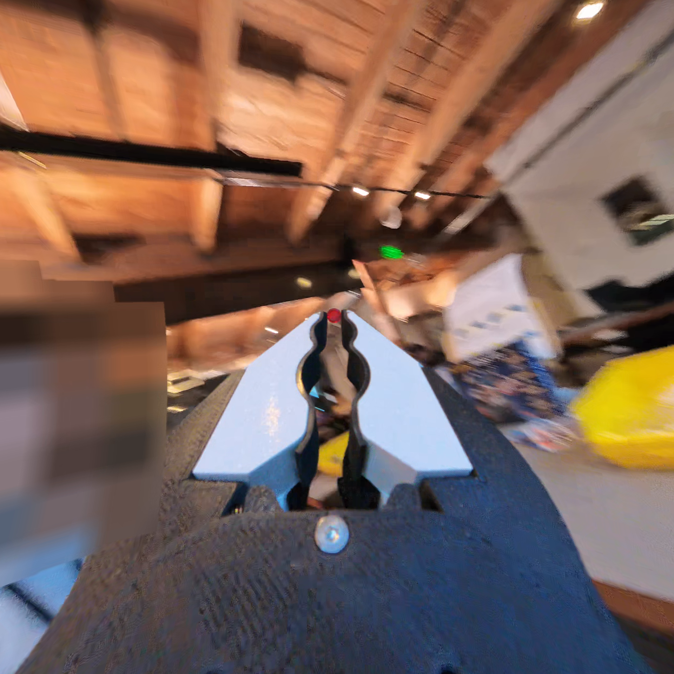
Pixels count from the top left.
Operator: Please determine how far apart the surface at (91, 56) and the surface at (5, 77) are. Roughly is fine.
Robot: 0.5 m
Operator: Find the depth of the surface at (311, 139). Roughly is fine.
Robot: 2.9 m
Operator: What's the camera depth reading for the surface at (590, 26)? Roughly is fine.
Robot: 3.0 m
Operator: is the surface at (91, 56) behind the surface at (398, 12) depth-wise
Robot: nope
